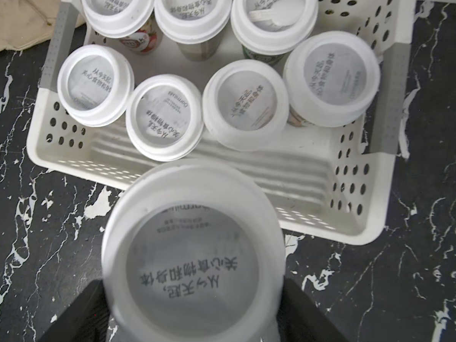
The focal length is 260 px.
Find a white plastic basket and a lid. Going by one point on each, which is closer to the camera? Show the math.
White plastic basket: at (324, 183), depth ≈ 26.4 cm
Lid: at (245, 92), depth ≈ 21.8 cm
Comparison: 21.8 < 26.4
Closer to the camera: lid
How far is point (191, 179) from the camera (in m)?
0.092
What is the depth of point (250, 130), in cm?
20.4
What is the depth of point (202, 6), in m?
0.232
